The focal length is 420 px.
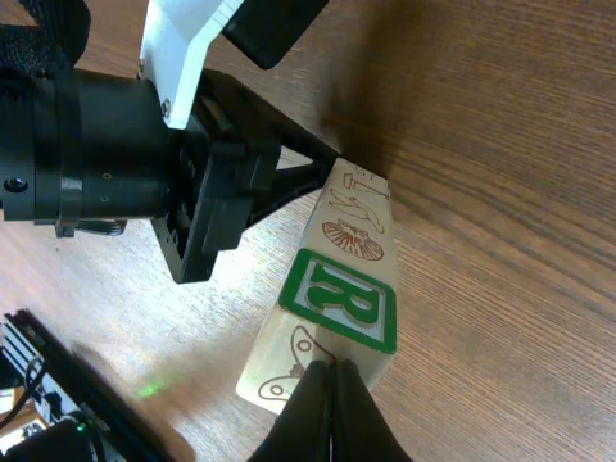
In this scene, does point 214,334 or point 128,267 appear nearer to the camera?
point 214,334

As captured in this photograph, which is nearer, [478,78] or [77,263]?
[478,78]

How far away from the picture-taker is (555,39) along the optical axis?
171mm

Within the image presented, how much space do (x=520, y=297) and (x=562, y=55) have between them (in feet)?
0.363

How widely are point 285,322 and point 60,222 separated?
0.339 feet

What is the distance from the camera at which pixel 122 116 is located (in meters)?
0.152

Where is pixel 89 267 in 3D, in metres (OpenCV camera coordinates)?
(-0.216, 0.036, 0.423)

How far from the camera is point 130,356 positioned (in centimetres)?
40.9

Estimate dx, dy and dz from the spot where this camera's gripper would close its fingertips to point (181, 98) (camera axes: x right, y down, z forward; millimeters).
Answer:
(-49, -81, 53)

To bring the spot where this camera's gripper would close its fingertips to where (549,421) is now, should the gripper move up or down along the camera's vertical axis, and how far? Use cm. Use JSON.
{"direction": "down", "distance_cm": 6.0}

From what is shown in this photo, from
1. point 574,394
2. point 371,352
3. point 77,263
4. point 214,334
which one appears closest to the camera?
point 371,352

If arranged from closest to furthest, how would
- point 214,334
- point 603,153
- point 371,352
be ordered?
point 371,352 < point 603,153 < point 214,334

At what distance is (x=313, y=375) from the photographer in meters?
0.084

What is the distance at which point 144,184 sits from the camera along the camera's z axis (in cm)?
15.9

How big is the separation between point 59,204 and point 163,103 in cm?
5.1

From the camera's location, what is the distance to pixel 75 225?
158mm

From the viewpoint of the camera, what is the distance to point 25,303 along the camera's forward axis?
526mm

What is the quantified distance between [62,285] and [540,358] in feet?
1.520

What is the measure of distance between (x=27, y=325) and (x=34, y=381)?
0.088 metres

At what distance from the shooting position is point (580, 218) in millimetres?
177

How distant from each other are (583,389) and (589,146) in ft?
0.369

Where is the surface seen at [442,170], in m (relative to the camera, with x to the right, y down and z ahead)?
(0.068, -0.031, 0.209)

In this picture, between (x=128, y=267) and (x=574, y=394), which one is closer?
(x=574, y=394)

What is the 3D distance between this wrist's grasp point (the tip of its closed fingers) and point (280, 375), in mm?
14

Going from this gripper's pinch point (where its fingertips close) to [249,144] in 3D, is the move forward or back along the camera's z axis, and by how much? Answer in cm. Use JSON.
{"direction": "forward", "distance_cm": 5.3}

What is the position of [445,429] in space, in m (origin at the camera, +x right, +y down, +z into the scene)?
(0.079, 0.113, 0.232)

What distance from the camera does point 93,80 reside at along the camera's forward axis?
154mm
